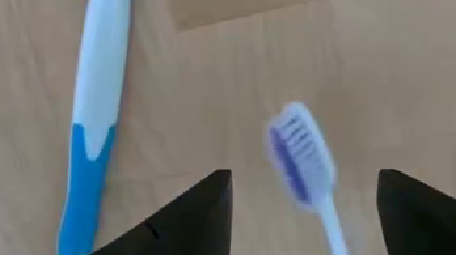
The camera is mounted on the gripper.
To open up space between the gripper and the blue-and-white toothbrush located at column 95, row 84, which way should the gripper move sideways?

right

Gripper should close in on the purple-handled toothbrush located at column 311, row 196. Down or up in the image?

down

To bring the purple-handled toothbrush located at column 311, row 196 to the blue-and-white toothbrush located at column 95, row 84, is the motion to the right or to the left in the image?

left

Does a 2 inches forward stroke of the gripper leave the fingertips short of the purple-handled toothbrush located at column 311, row 196? Yes or no?

no

To get to the purple-handled toothbrush located at column 311, row 196, does the blue-and-white toothbrush located at column 95, row 84 need to travel up or down in the frame?

down

